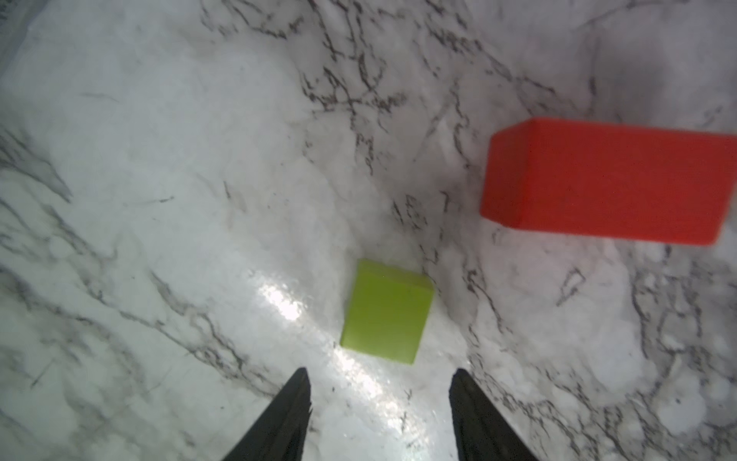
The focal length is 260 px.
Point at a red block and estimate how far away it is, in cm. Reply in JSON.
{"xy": [584, 178], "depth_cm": 7.3}
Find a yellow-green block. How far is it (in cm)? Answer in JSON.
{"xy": [392, 293], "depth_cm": 9.5}
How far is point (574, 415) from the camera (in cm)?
12.2
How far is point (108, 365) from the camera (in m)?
0.119
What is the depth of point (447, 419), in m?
0.123
